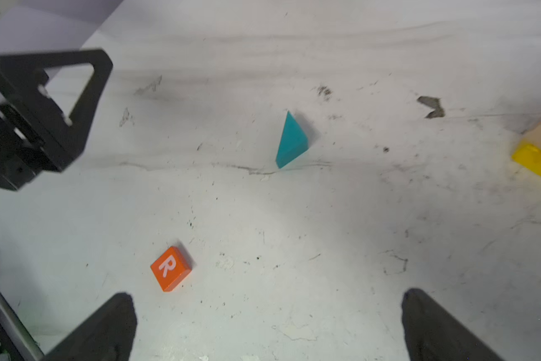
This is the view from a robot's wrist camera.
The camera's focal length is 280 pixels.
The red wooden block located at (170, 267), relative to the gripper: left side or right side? left
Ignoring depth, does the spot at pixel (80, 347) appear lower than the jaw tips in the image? yes
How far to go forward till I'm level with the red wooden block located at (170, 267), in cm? 14.4 cm
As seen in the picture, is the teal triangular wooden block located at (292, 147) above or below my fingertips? above
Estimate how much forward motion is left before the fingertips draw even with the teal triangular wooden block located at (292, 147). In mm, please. 205 mm
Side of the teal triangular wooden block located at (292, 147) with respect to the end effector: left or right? right
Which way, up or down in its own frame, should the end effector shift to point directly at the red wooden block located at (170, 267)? down
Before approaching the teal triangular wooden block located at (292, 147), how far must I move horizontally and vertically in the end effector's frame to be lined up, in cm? right: 3.3 cm; down: 5.1 cm
